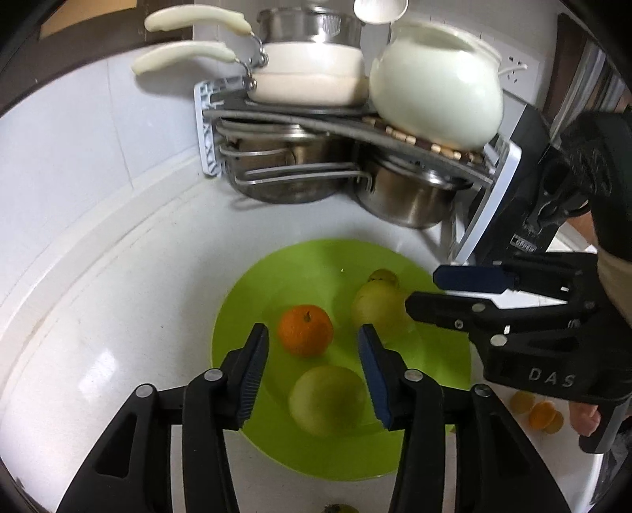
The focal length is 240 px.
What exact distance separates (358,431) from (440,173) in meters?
0.28

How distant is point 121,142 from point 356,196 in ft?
1.16

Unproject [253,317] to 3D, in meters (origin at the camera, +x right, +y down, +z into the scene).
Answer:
(-0.050, 0.041, 0.197)

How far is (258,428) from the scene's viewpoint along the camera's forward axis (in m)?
0.13

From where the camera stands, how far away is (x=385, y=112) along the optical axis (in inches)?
8.05

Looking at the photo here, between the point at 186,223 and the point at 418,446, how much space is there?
33.2cm

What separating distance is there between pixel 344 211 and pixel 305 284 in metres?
0.15

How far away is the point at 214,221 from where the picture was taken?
29.5 cm

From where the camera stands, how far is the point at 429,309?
0.400 ft

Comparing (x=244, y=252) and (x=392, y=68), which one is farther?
(x=244, y=252)

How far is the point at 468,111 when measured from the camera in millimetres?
153

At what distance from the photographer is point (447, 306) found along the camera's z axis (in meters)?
0.11

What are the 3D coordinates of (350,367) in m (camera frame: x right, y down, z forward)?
(0.029, 0.080, 0.182)

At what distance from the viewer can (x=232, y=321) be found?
186 mm

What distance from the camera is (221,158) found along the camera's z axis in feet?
1.15

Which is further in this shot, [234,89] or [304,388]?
[234,89]

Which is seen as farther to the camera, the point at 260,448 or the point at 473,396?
the point at 260,448

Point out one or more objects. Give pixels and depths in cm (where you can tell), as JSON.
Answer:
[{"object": "counter", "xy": [119, 316], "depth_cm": 18.9}, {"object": "small fruit", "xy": [382, 277]}, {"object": "plate", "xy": [245, 316], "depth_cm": 19.4}, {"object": "tangerine", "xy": [305, 330], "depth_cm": 16.5}]
